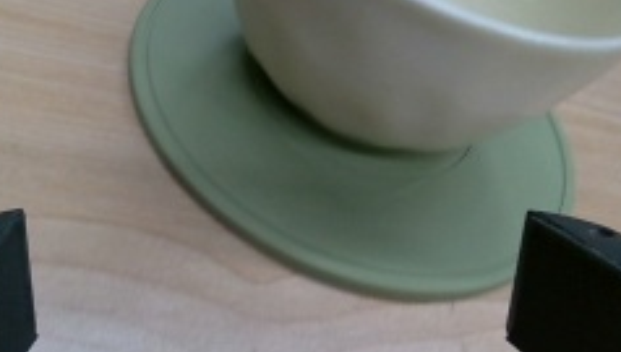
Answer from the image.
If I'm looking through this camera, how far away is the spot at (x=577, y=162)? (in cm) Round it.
23
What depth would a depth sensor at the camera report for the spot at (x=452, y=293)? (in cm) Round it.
16
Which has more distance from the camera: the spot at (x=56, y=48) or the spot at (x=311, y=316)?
spot at (x=56, y=48)
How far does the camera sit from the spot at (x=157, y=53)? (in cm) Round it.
18
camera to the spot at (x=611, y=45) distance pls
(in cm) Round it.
13
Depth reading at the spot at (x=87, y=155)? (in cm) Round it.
15
